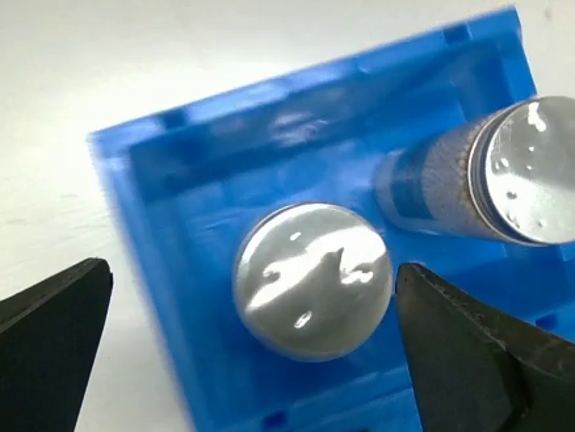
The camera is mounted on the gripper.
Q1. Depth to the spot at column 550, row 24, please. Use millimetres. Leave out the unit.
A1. 364

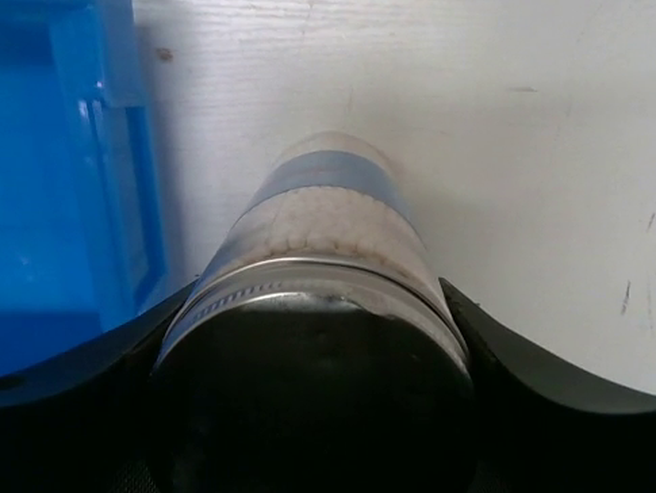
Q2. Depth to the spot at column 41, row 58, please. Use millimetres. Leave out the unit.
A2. 207

